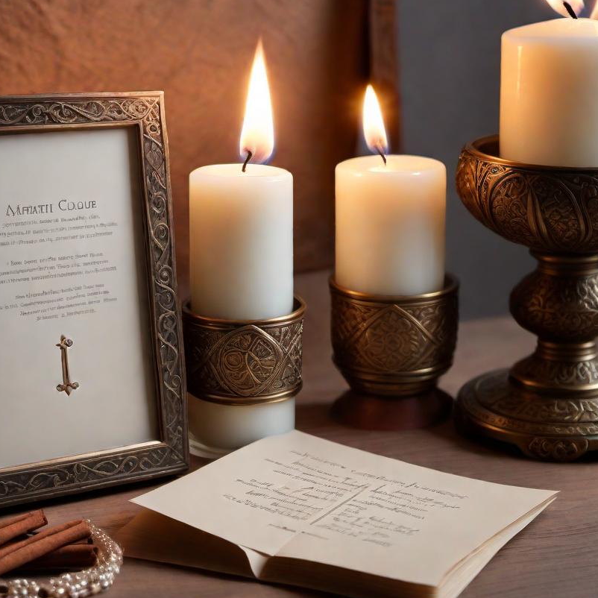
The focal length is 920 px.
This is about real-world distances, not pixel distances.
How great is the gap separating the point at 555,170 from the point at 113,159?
1.11 ft

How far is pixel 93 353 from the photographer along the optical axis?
705 millimetres

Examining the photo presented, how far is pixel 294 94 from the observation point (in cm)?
100

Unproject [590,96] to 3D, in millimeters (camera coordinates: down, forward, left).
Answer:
(-157, 718, -225)

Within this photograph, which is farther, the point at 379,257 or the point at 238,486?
the point at 379,257

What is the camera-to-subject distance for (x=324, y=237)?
1056 millimetres

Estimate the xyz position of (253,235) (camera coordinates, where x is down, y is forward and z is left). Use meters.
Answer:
(-0.05, 0.76, 0.04)

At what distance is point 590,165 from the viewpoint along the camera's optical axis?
728 mm

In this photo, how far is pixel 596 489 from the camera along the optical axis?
28.4 inches

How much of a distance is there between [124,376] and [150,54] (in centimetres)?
37

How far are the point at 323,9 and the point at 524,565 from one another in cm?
63

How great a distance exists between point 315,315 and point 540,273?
331 millimetres

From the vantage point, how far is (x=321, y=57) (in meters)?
1.01

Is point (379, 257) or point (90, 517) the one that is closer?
point (90, 517)

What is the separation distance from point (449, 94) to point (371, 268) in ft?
1.10

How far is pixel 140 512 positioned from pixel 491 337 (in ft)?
1.81

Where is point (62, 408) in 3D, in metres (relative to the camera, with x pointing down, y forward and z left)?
(0.08, 0.69, 0.18)

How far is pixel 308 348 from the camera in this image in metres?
1.05

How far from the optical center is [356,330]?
32.6 inches

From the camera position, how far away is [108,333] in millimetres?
711

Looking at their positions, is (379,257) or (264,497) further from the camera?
(379,257)
